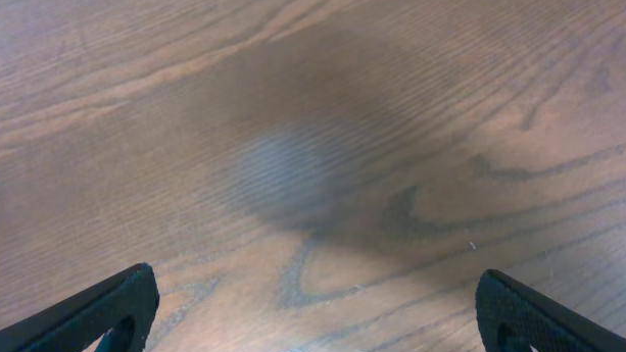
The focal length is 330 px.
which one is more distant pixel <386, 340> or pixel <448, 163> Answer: Pixel <448, 163>.
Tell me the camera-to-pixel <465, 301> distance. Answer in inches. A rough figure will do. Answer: 9 inches.
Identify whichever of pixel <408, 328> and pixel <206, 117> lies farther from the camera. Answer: Pixel <206, 117>.
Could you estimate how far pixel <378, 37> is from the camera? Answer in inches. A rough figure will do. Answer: 12 inches.
